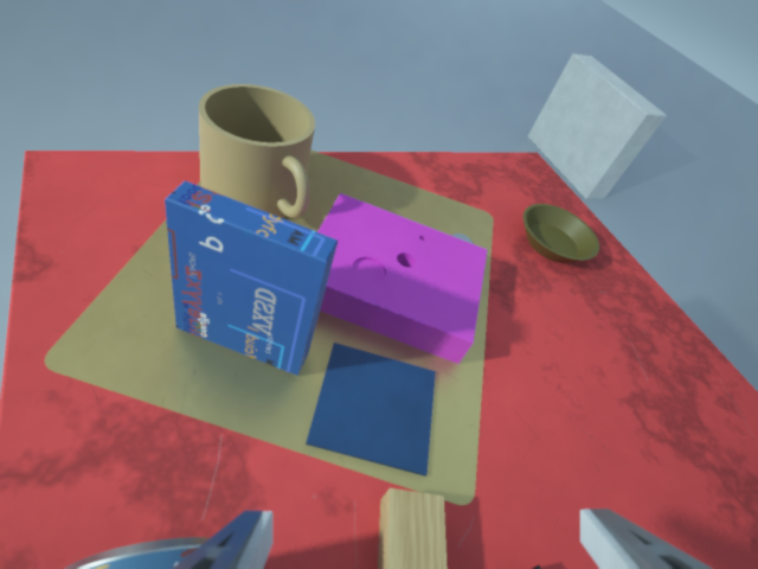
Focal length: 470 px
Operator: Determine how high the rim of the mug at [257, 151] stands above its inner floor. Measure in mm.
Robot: 69 mm
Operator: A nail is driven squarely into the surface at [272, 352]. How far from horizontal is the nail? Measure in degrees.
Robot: 0°
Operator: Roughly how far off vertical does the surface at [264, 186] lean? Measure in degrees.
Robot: 0°
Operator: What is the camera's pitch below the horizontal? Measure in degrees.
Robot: 46°
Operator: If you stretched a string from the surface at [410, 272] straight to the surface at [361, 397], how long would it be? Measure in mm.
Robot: 107 mm
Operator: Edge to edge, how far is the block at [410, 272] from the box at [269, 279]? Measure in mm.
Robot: 40 mm
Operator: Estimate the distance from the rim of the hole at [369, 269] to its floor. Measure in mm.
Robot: 3 mm
